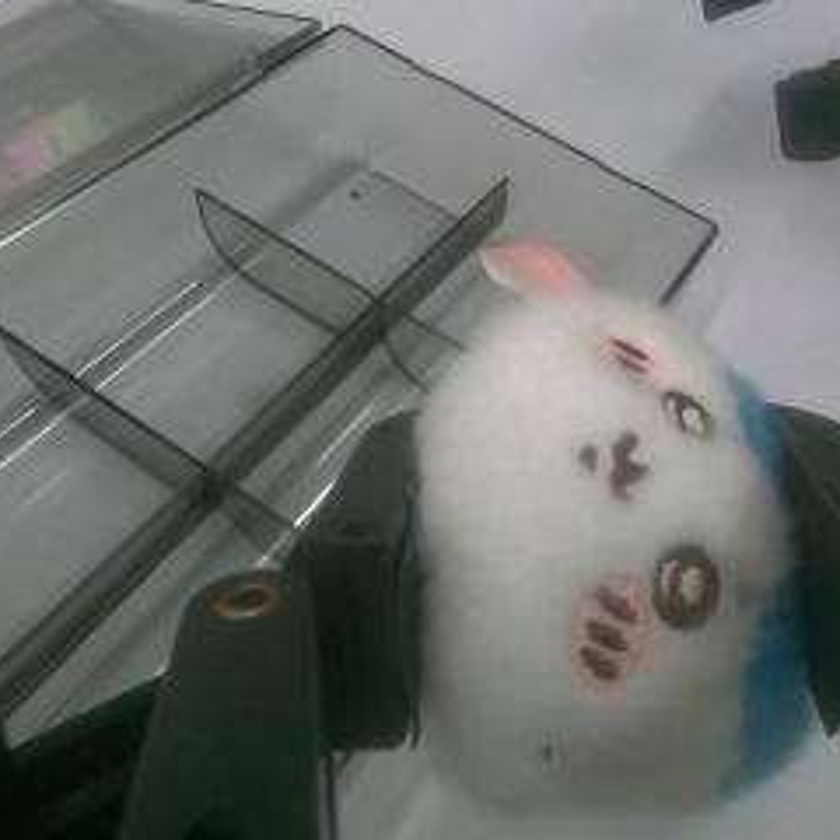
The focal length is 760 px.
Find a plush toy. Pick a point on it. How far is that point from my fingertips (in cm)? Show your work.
Where the fingertips would meet: at (593, 471), depth: about 11.4 cm
Plush toy: at (614, 691), depth: about 6.8 cm
Ahead = object depth - fingertip depth = 6.8 - 11.4 = -4.6 cm
Right of the fingertips: about -0.2 cm
Down from the fingertips: about 1.7 cm
Total distance = sqrt(ahead^2 + right^2 + down^2) = sqrt((-4.6)^2 + (-0.2)^2 + 1.7^2) = 4.9 cm
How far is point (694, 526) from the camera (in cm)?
7.1
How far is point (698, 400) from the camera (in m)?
0.082
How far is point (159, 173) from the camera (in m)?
0.224
